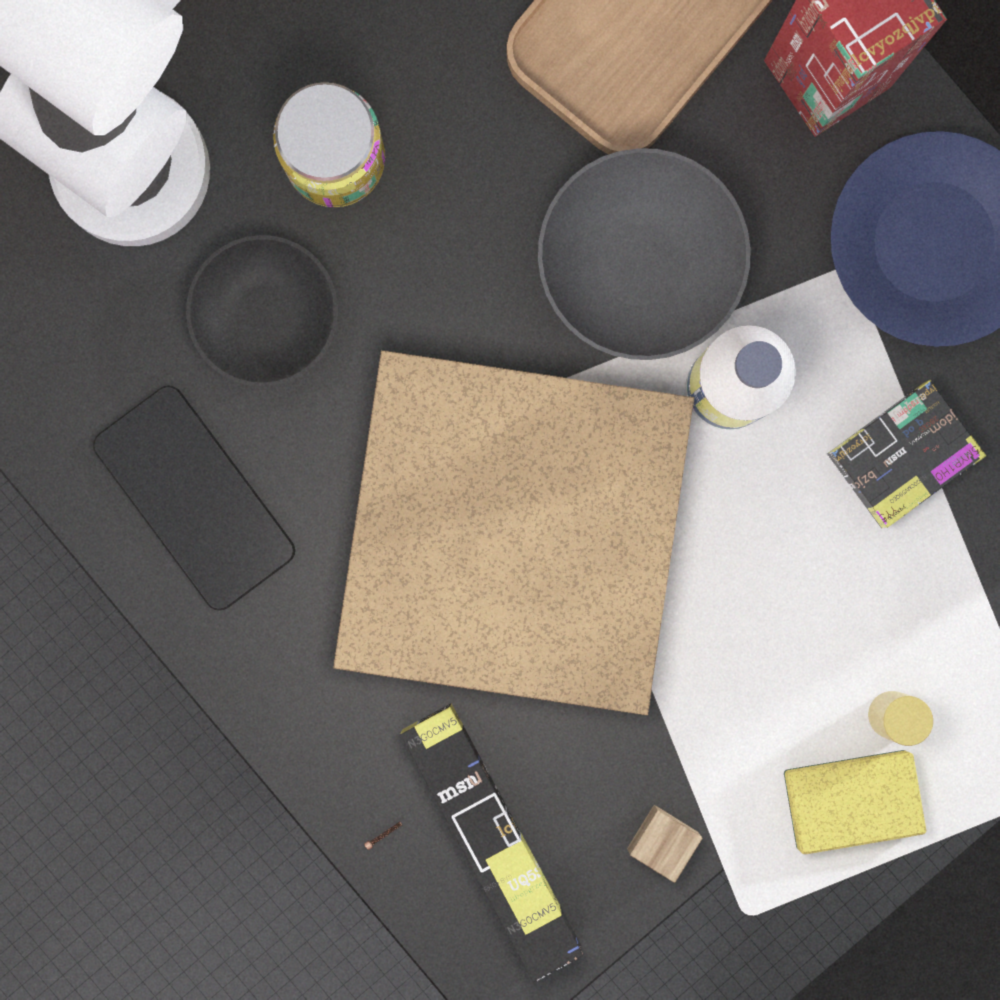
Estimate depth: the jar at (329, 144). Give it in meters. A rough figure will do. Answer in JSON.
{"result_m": 1.5}

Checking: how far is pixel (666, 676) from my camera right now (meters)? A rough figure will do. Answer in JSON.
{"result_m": 1.6}

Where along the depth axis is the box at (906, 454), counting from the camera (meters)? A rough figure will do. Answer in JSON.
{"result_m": 1.6}

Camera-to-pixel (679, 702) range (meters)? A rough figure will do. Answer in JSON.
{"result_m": 1.6}

